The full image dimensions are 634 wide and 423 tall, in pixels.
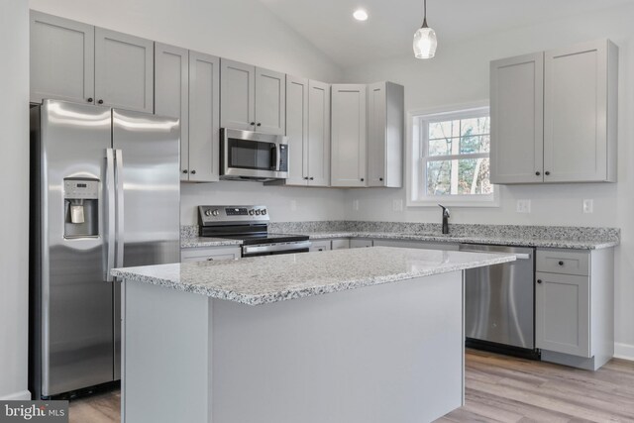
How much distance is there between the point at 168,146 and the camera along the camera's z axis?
3.37 metres

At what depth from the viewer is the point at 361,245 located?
4.84 metres

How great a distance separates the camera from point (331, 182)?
198 inches

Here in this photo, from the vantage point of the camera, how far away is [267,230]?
16.0 feet

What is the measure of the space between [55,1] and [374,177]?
294 centimetres

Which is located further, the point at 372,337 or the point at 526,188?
the point at 526,188

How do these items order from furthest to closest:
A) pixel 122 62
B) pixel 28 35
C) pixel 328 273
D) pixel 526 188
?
pixel 526 188 > pixel 122 62 > pixel 28 35 > pixel 328 273

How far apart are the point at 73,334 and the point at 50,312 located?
19 cm

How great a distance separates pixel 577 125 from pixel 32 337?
3.79 meters

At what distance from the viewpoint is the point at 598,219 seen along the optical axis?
155 inches

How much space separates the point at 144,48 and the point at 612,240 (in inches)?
144

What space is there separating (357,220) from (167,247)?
8.58 ft

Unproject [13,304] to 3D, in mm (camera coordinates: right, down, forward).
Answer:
(-1622, 497, 2799)

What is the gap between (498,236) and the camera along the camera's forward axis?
14.5 feet

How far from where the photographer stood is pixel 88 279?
3.02 metres

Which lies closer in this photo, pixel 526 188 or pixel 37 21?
pixel 37 21

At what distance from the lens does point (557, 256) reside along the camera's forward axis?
3654mm

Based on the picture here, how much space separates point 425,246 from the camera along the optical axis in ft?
14.2

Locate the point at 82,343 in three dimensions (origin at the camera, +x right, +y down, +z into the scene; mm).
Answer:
(-1348, 758, 3014)

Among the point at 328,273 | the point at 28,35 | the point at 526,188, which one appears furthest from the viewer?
the point at 526,188

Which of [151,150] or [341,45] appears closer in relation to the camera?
[151,150]

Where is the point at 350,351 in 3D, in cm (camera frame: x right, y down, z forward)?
(13, 54, 204)

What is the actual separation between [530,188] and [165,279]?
3.45 metres
